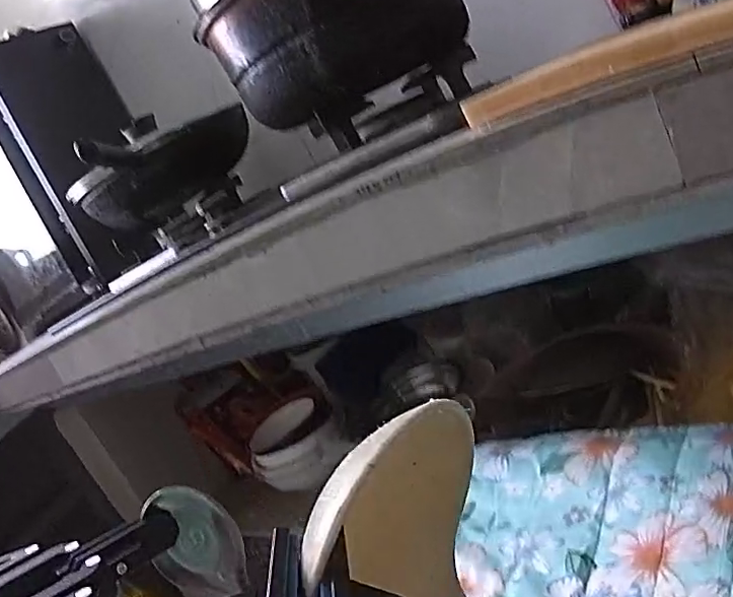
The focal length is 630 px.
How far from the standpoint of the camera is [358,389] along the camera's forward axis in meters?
1.10

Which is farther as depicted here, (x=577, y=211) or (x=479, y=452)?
(x=479, y=452)

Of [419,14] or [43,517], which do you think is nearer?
[419,14]

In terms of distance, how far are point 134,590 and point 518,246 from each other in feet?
3.75

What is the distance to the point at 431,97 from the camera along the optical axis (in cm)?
68.9

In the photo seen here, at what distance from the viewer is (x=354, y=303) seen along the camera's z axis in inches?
20.67

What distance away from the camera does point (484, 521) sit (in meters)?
0.45

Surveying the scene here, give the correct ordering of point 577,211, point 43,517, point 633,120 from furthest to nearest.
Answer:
point 43,517 → point 577,211 → point 633,120

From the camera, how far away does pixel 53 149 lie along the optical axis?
3.729 feet

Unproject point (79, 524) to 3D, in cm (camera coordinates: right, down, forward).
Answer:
(-77.4, 59.6, 147.7)

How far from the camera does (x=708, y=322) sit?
0.56 m

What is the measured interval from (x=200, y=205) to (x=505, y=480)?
2.039 feet

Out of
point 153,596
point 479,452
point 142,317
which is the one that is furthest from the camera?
point 153,596

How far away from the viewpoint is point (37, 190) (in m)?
1.10

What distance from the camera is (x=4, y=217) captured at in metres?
1.51

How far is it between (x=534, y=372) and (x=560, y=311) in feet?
0.41

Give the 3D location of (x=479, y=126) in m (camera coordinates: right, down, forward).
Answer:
(0.073, -0.112, 0.390)

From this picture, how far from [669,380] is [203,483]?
0.84 meters

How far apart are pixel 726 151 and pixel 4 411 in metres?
1.18

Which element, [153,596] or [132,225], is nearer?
[132,225]

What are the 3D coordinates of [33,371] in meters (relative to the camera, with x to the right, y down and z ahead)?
(-0.502, 0.098, 0.847)

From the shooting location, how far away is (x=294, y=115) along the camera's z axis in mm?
619

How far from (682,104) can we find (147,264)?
2.503 feet
